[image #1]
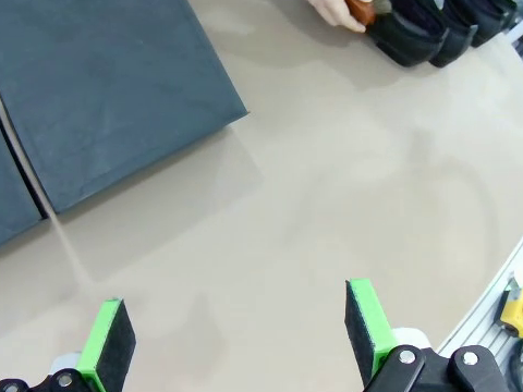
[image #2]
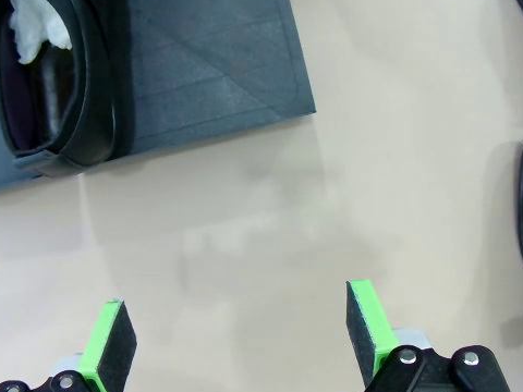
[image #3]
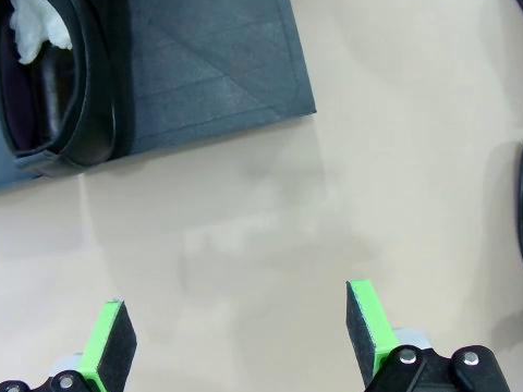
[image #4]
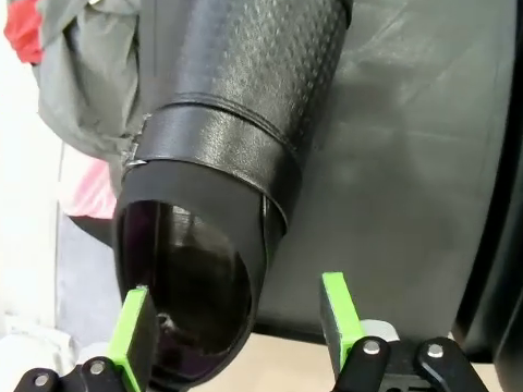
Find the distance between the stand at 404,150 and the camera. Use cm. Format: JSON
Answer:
{"value_cm": 20.7}
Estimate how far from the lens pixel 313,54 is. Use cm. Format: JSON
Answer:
{"value_cm": 15.6}
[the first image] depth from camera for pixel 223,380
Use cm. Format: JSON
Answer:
{"value_cm": 37.6}
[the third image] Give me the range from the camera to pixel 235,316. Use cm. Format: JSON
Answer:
{"value_cm": 34.3}
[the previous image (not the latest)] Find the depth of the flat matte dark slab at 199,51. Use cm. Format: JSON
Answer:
{"value_cm": 27.5}
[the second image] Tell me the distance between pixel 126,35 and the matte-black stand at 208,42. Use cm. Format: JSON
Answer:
{"value_cm": 6.5}
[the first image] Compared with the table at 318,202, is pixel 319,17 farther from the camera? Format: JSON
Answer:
{"value": true}
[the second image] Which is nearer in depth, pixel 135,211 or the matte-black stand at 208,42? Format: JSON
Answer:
{"value": "matte-black stand at 208,42"}
